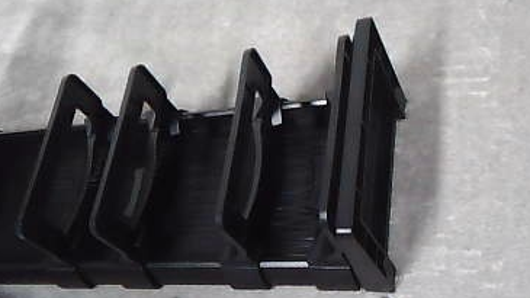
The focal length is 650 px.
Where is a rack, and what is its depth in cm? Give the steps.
Position in the image: (262, 194)
Edges: (132, 286), (133, 68)
Size in the image = √((133 − 132)² + (286 − 68)²) = 218 px
Real size ≈ 12.9 cm
Distance from the camera = focal length × real size / size in the image = 650 × 12.9 / 218 = 38.5 cm
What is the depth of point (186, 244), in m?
0.383
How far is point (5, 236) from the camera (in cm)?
44.5
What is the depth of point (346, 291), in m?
0.351
